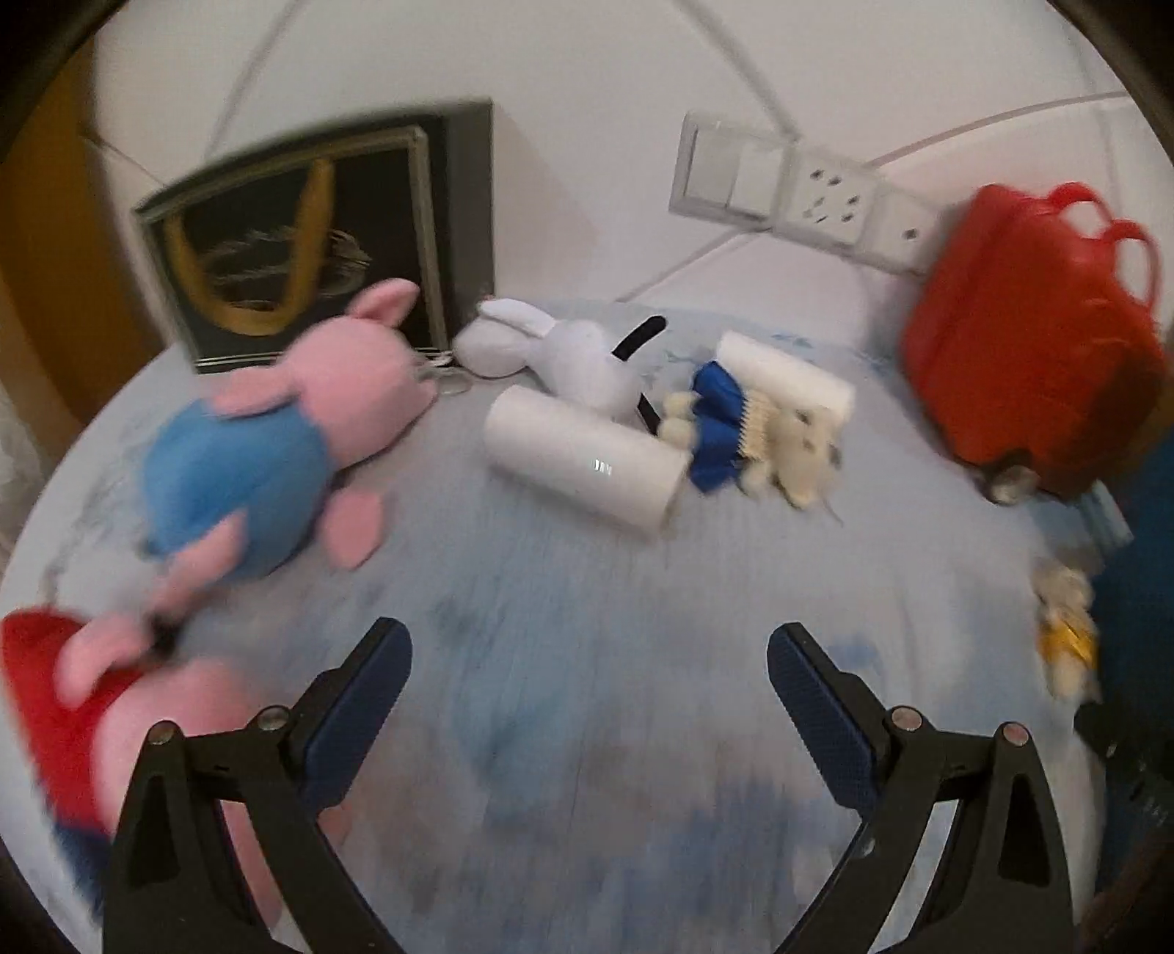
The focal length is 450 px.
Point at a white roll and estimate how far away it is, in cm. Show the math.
Position in the image: (625, 475)
Opposite edges: (565, 496), (598, 415)
Apparent size = sqrt((598 - 565)^2 + (496 - 415)^2) = 87 px
True size: about 4.1 cm
Depth = focal length * true size / apparent size = 450 * 4.1 / 87 = 21.2 cm
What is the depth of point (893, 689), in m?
0.176
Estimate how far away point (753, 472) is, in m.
0.240
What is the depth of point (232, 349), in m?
0.261
